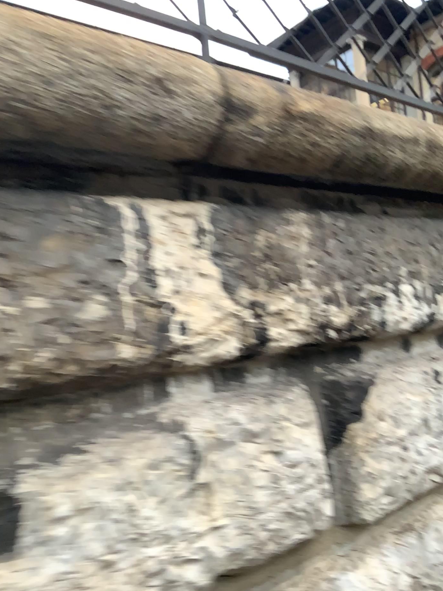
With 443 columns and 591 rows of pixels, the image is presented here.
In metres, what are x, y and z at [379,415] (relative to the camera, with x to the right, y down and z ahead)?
(0.40, 0.31, 1.31)

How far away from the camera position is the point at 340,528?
1.28 metres

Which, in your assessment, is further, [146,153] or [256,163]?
[256,163]

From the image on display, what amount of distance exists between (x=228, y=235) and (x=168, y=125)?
274mm

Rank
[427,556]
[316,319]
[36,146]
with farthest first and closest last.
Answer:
[427,556], [316,319], [36,146]

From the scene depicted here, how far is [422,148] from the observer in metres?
1.34

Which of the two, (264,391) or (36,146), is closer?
(36,146)

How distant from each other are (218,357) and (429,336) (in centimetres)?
87

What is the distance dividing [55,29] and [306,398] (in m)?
0.89

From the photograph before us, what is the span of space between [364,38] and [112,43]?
1.08m

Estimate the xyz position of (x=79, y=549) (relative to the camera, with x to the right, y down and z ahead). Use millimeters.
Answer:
(-220, 394, 800)

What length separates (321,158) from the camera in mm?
1170

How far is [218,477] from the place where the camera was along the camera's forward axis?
988mm

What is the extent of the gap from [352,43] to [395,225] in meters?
0.59

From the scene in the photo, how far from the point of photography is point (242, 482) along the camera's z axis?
1015 millimetres

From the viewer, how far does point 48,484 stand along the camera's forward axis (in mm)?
793

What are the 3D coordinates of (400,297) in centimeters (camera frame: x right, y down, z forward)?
(50, 1, 142)

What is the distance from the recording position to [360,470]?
126 cm

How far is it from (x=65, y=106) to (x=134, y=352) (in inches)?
16.7

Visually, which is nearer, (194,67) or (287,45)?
(194,67)

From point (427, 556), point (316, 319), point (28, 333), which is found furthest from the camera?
point (427, 556)

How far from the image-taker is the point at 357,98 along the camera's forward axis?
148cm

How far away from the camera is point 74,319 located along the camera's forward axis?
85 cm
